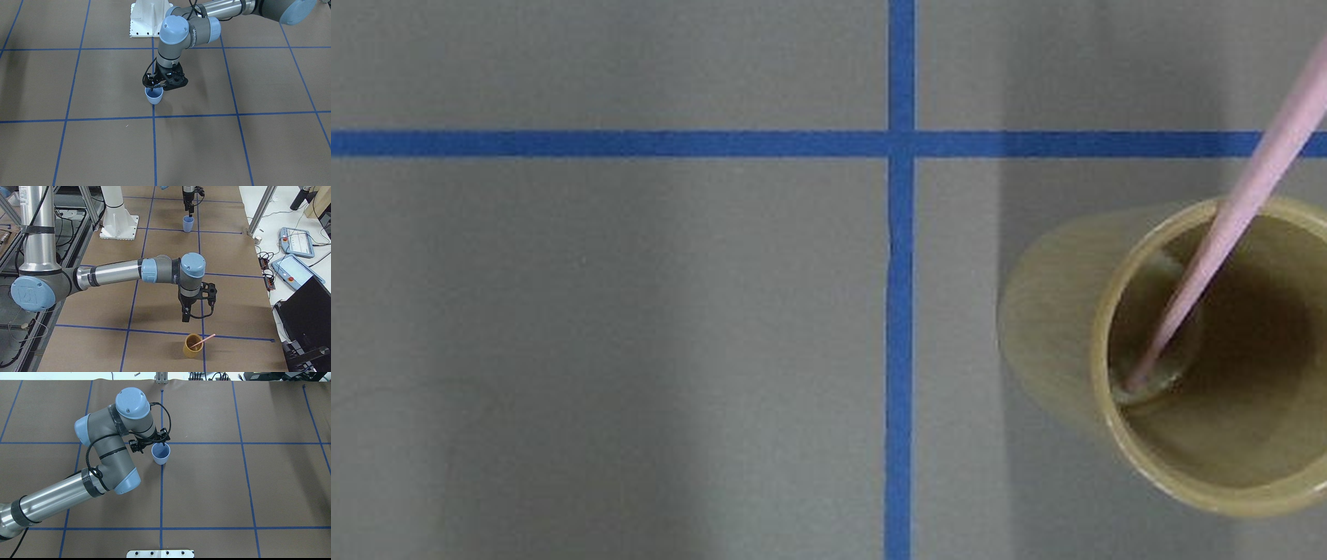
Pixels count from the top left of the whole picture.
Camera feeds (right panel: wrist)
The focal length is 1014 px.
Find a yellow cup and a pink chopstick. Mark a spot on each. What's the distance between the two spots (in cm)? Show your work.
Yellow cup: at (1273, 431), depth: about 29.2 cm
Pink chopstick: at (1259, 180), depth: about 23.2 cm
Gap in the image plane: about 7.5 cm
Depth gap = 29.2 - 23.2 = 6.0 cm
Straight-line distance = sqrt(gap in the image plane^2 + depth gap^2) = sqrt(7.5^2 + 6.0^2) = 9.6 cm
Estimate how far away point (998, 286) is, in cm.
38.4
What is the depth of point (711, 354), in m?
0.382
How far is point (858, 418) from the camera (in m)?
0.383
